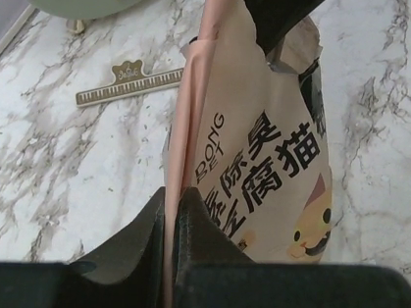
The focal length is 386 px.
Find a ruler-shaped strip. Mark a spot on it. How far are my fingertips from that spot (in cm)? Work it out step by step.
Where the fingertips would meet: pixel (176, 196), depth ≈ 14.9 cm
Ruler-shaped strip: pixel (131, 84), depth ≈ 47.7 cm
Ahead = object depth - fingertip depth = 47.7 - 14.9 = 32.8 cm
Right of the fingertips ≈ -7.2 cm
Down from the fingertips ≈ -9.7 cm
Distance = √(ahead² + right² + down²) = √(32.8² + (-7.2)² + (-9.7)²) = 35.0 cm
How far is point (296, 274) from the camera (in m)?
0.033
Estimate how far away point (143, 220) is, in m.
0.106
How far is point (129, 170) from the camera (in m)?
0.435
